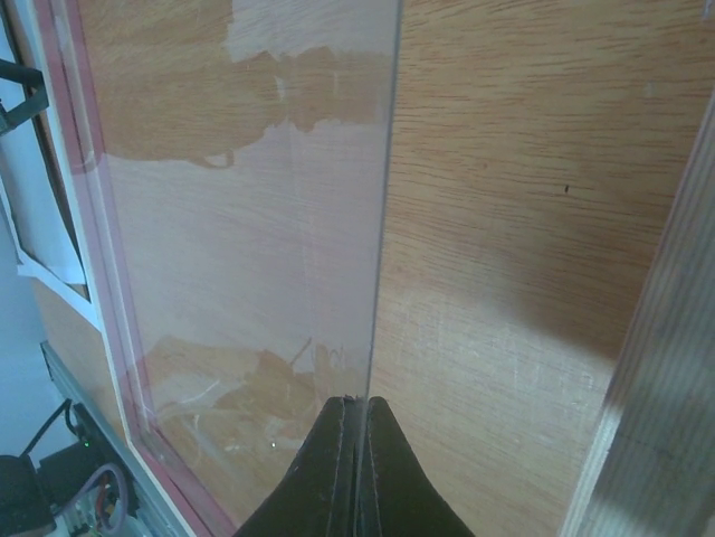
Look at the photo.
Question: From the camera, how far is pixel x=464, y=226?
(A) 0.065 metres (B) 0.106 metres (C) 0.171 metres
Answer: (B) 0.106 metres

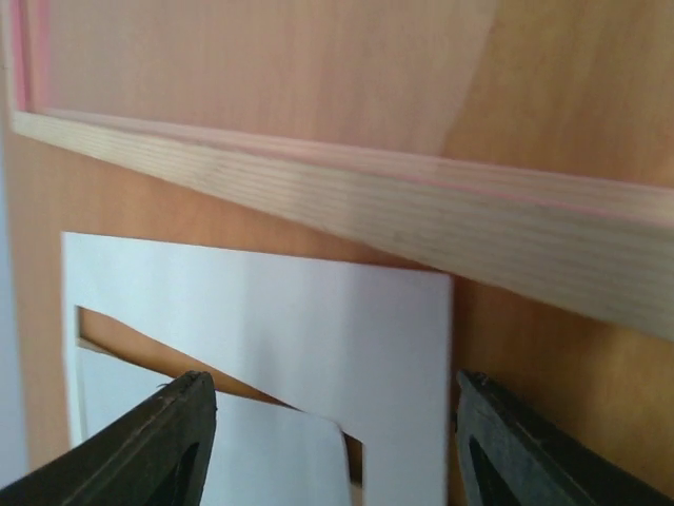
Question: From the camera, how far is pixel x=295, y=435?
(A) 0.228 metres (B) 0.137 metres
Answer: (B) 0.137 metres

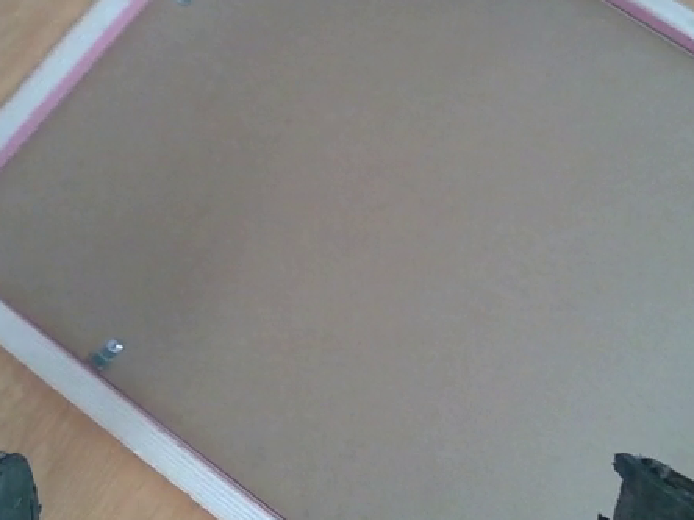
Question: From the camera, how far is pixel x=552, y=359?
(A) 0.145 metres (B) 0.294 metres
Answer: (B) 0.294 metres

